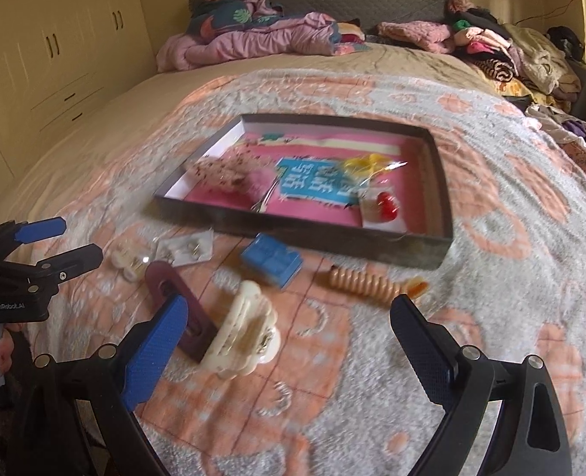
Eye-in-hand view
lens-to-purple clip at x=194, y=316 distance	19 centimeters
pixel x=491, y=88 depth	62 centimeters
the pale packaged clip at x=130, y=259/the blue box at x=272, y=263 farther from lens	The pale packaged clip
lens-to-shallow dark box at x=334, y=241 distance	22 centimeters
